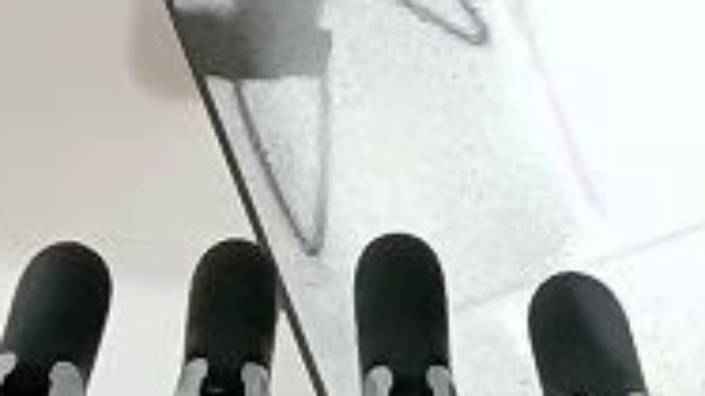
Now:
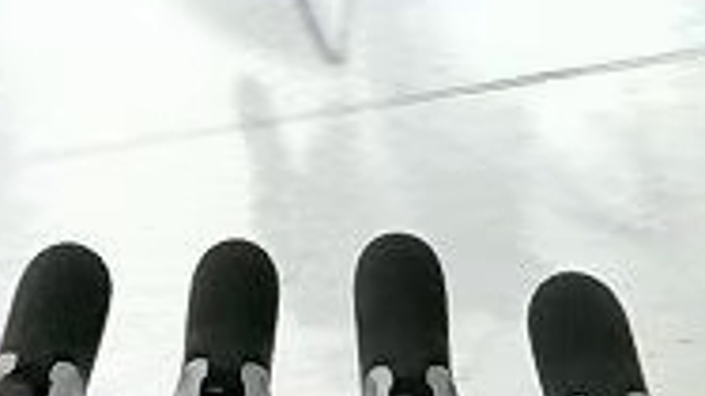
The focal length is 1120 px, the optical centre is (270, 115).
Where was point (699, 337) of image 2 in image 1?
out of view
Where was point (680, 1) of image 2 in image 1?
out of view
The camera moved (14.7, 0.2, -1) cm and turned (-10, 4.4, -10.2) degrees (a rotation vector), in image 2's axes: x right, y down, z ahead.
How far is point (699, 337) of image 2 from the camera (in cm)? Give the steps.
Match in image 1: out of view, so can't triangulate
Estimated depth: about 60.5 cm
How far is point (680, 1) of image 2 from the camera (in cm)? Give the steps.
Match in image 1: out of view, so can't triangulate
Estimated depth: about 57.0 cm
